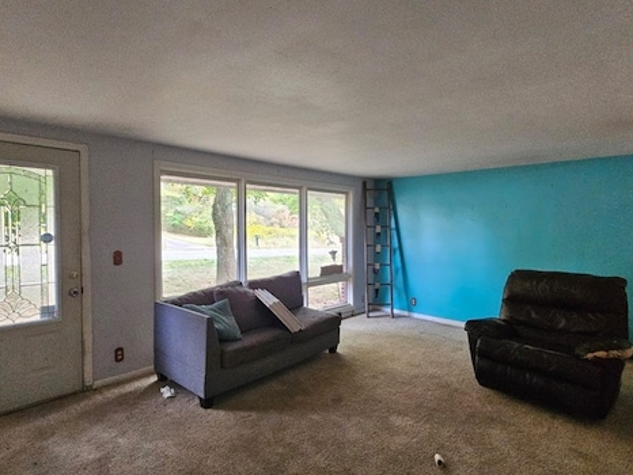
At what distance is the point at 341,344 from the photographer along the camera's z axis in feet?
14.7

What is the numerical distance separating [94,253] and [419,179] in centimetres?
462

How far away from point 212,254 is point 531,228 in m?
3.96

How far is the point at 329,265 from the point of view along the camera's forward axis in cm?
575

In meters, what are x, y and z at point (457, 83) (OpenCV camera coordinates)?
(0.79, -0.87, 2.15)

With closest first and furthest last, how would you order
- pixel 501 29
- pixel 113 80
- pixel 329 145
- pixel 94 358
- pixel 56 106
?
pixel 501 29 < pixel 113 80 < pixel 56 106 < pixel 94 358 < pixel 329 145

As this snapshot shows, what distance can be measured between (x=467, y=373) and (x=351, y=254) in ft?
9.00

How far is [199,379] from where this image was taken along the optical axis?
282 cm

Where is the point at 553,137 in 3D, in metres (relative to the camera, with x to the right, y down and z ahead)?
(2.11, -0.89, 3.45)

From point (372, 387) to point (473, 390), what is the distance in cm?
86

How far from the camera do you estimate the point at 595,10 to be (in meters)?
1.46

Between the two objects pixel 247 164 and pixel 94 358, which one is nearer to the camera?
pixel 94 358

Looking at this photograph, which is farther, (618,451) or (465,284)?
(465,284)

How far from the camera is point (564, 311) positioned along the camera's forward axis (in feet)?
11.4

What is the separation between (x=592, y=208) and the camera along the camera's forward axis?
439 centimetres

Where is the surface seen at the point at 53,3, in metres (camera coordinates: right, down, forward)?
(-0.96, -0.85, 1.29)

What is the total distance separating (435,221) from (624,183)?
215 centimetres

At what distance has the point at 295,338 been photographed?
3584 mm

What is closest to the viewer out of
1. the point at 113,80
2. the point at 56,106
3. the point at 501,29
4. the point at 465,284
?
the point at 501,29

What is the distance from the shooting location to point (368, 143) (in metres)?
3.64

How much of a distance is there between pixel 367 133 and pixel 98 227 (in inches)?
99.1

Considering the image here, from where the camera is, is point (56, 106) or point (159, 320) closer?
point (56, 106)

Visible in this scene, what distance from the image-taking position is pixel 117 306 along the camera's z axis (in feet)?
10.6
